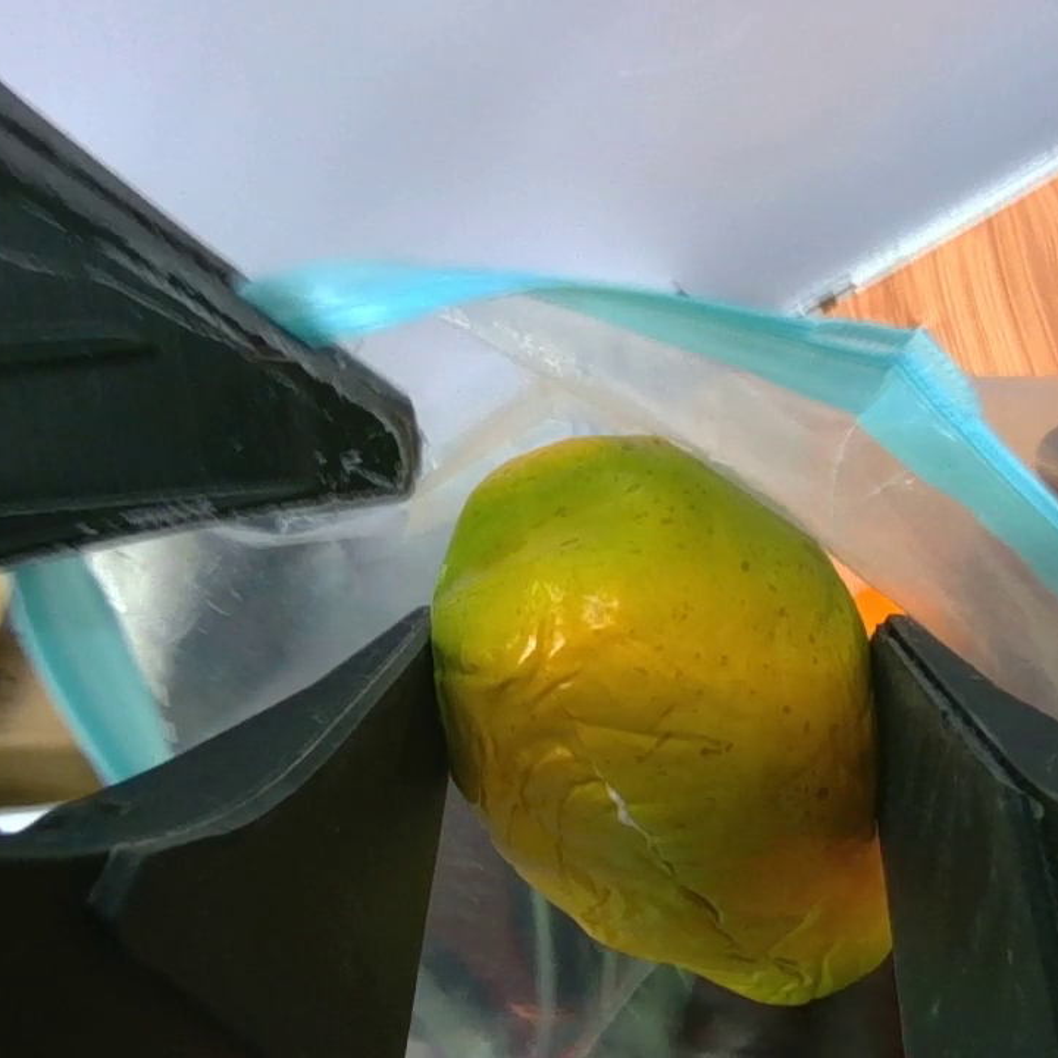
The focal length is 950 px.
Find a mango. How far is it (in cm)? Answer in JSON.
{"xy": [645, 629], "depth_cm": 11.6}
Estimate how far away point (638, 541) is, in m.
0.12
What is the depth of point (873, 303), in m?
0.41
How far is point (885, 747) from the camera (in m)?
0.12
